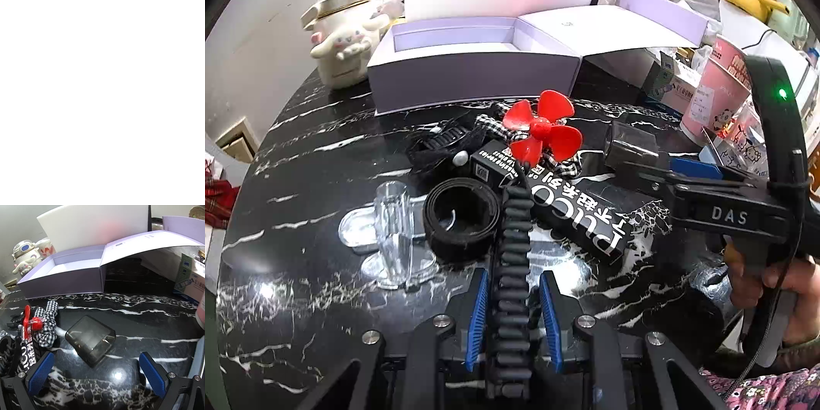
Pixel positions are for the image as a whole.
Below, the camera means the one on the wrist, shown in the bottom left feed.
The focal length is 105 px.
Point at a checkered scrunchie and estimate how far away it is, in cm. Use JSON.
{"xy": [49, 324], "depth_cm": 14.6}
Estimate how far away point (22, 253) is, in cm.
22.1
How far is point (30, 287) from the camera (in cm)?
21.3
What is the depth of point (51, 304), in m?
0.180
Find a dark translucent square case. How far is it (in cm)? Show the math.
Position in the image: (90, 340)
Endpoints: (76, 352), (104, 324)
Size in the image = sqrt((104 - 76)^2 + (352 - 324)^2) = 40 px
Physical size ≈ 4.3 cm
Depth = focal length * physical size / size in the image = 105 * 4.3 / 40 = 11.3 cm
